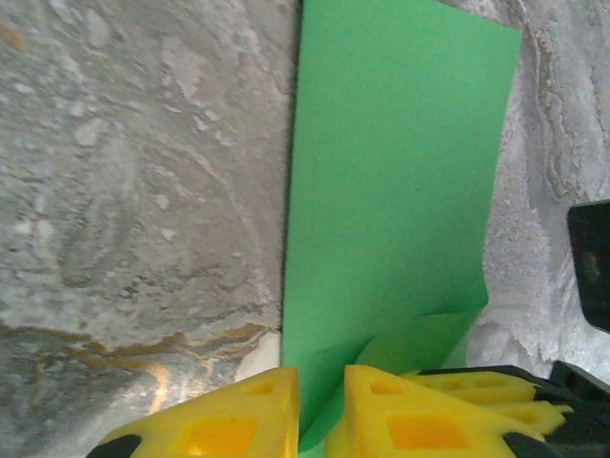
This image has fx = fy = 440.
> which of the surface at (608, 124) and the surface at (8, 393) does the camera see from farther away
Tell me briefly.
The surface at (608, 124), by depth.
> How far off is the surface at (49, 245) from whoever took this picture? Tell me briefly.
Looks like 7.7 cm.
> How far from the camera would you say the surface at (590, 302) is? Tell me briefly.
The surface at (590, 302) sits about 13.9 cm away.
> Which has the lower depth value, the surface at (185, 88) or the surface at (424, 69)? Tell me briefly.
The surface at (185, 88) is closer to the camera.
> Report the depth value at the surface at (65, 300). Tell me briefly.
About 8.1 cm.
> Estimate, in the real 3D scene, the distance from the surface at (424, 69) to the surface at (590, 302). Tell me briefly.
Straight line: 9.1 cm.
> Estimate the real-world distance between the surface at (8, 393) and the surface at (185, 88). Tell me briefly.
Straight line: 6.4 cm.
